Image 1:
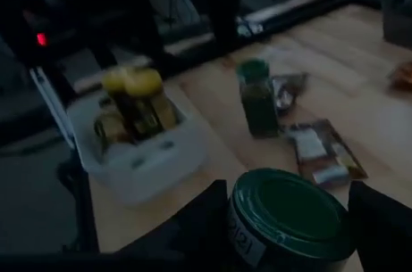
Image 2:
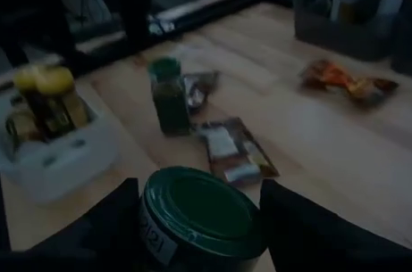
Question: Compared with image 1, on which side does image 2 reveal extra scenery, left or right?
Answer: right

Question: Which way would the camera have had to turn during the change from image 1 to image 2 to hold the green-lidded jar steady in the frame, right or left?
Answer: left

